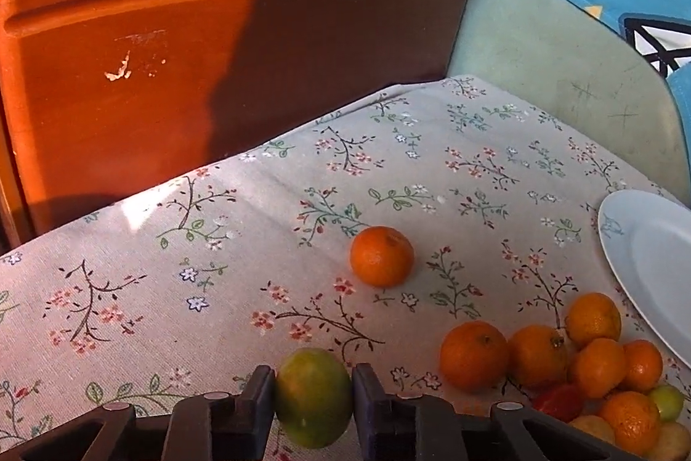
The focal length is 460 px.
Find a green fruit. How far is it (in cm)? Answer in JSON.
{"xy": [313, 408], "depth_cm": 12.8}
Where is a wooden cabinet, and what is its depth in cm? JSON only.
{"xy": [206, 73], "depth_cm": 25.2}
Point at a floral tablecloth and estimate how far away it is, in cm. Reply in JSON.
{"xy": [169, 283], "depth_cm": 21.2}
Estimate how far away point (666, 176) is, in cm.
35.6
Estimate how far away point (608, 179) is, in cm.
35.6
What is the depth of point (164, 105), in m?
0.243
